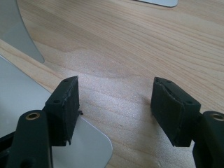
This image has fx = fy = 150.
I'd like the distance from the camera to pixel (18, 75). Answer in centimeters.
~11.6 centimeters
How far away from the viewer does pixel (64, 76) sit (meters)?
~0.118 meters
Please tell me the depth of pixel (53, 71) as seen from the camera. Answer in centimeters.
~12.0 centimeters
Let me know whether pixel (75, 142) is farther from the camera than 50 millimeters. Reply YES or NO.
YES
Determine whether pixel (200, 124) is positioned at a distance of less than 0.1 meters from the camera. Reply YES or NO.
YES
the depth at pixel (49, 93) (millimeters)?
~108 millimeters
